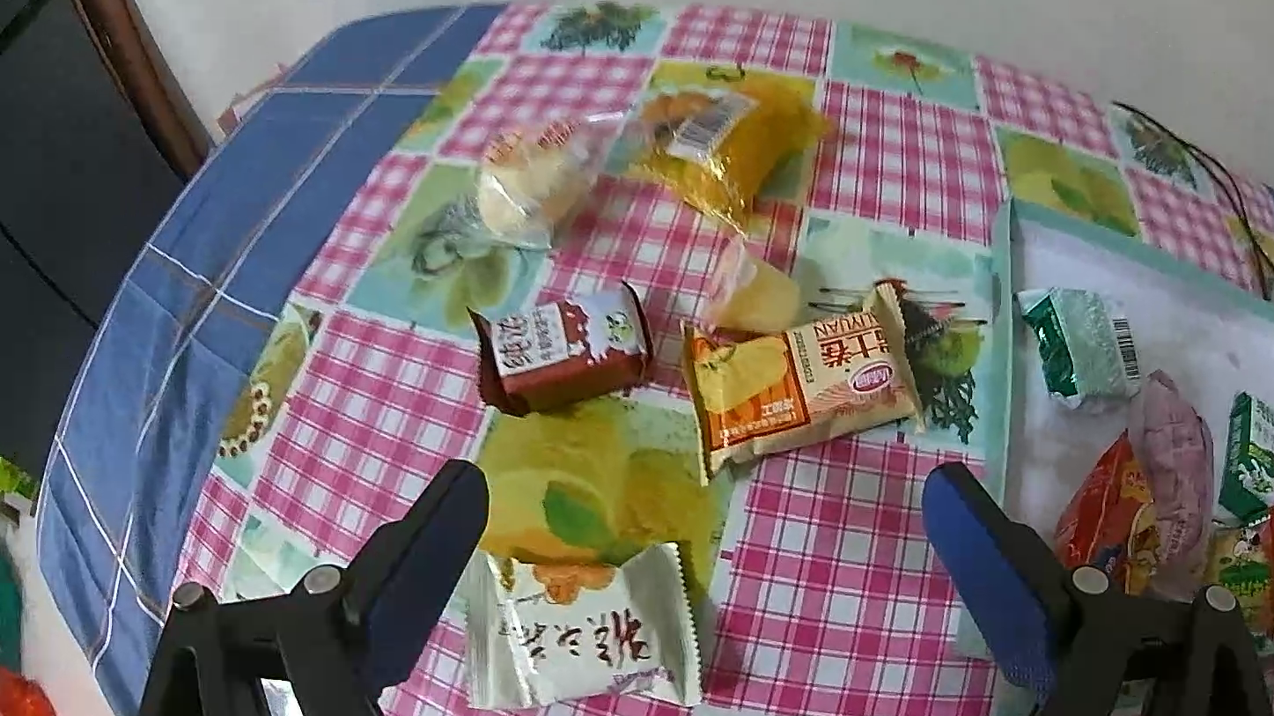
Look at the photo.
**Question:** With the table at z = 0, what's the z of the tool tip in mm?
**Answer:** The tool tip's height over the table is 88 millimetres.

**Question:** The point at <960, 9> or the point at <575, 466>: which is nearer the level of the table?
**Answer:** Of the point at <960, 9> and the point at <575, 466>, the point at <575, 466> is lower.

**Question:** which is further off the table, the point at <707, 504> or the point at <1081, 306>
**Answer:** Of the point at <707, 504> and the point at <1081, 306>, the point at <1081, 306> is higher.

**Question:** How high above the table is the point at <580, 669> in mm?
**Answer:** The point at <580, 669> is 20 millimetres above the table.

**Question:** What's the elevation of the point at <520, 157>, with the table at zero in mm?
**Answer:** Measured up from the table, the point at <520, 157> is at 47 millimetres.

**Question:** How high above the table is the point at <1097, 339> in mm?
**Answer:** The point at <1097, 339> is 31 millimetres above the table.

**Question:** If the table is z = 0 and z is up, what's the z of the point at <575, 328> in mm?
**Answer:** Relative to the table, the height of the point at <575, 328> is 25 millimetres.

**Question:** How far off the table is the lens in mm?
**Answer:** The camera is 217 millimetres above the table.

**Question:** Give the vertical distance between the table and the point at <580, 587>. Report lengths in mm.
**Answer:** Measured up from the table, the point at <580, 587> is at 21 millimetres.

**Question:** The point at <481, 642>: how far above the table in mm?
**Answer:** Measured up from the table, the point at <481, 642> is at 17 millimetres.

